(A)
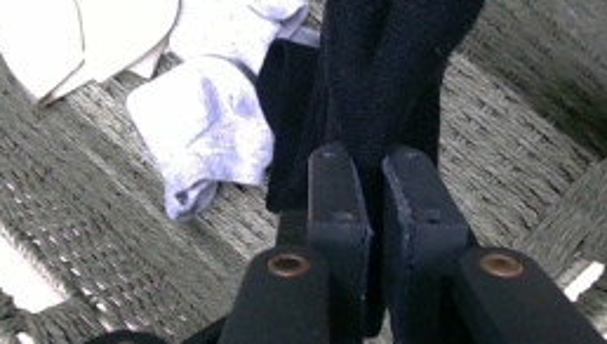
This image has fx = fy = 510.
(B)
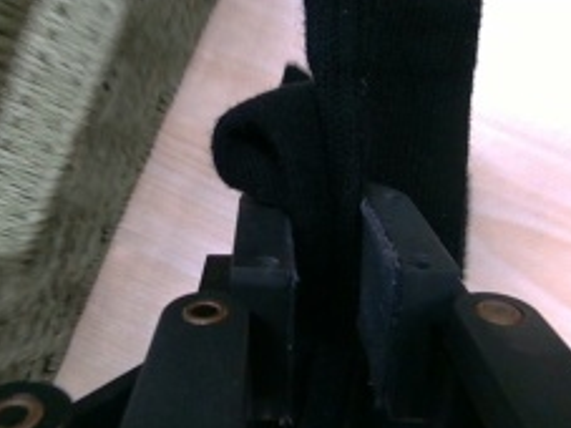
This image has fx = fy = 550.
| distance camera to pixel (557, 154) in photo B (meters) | 0.202 |
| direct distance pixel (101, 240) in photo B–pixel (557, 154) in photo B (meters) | 0.172 |
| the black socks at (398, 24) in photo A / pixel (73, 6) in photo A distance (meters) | 0.251 |
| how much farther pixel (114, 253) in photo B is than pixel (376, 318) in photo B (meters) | 0.135 |
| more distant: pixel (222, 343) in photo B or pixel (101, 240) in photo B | pixel (101, 240) in photo B |
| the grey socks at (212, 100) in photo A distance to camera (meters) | 0.266 |
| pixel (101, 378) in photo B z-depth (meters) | 0.224 |
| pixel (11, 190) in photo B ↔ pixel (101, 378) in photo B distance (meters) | 0.117 |
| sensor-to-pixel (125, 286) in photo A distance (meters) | 0.277 |
